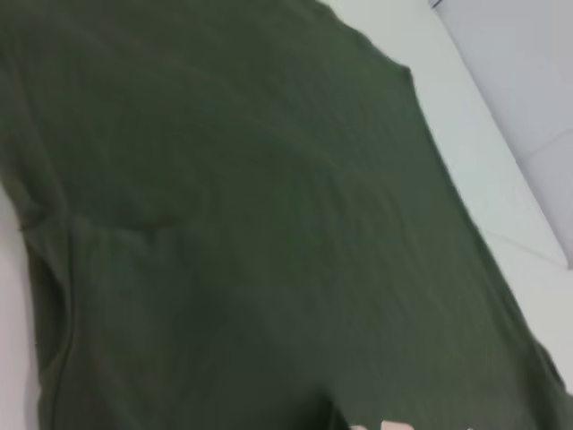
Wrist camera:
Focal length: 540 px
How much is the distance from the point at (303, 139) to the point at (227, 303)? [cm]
approx 18.4 centimeters
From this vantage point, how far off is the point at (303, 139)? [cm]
I'd say 41.6 centimeters.
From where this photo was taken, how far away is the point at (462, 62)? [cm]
Roughly 95.9 centimeters.
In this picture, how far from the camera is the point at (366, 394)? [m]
Around 0.304 meters.
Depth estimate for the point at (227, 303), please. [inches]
About 10.6 inches from the camera.
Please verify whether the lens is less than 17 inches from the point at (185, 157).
yes
